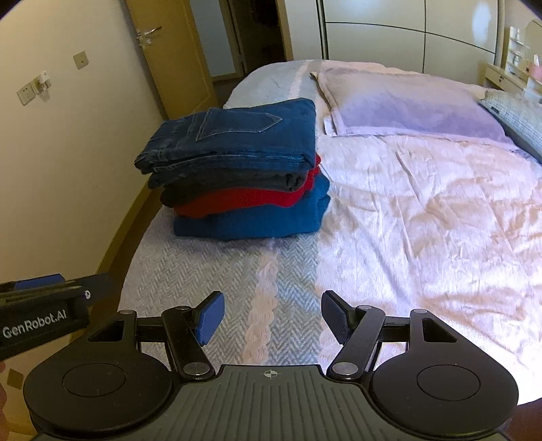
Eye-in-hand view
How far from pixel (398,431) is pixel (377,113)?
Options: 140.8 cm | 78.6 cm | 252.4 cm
78.6 cm
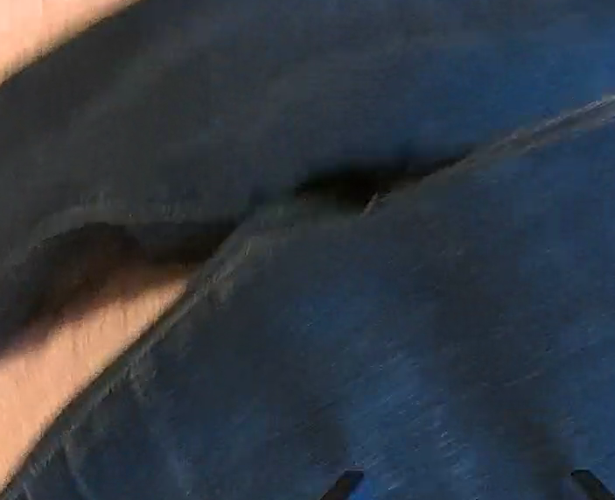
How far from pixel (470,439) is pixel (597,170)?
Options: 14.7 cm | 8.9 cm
8.9 cm
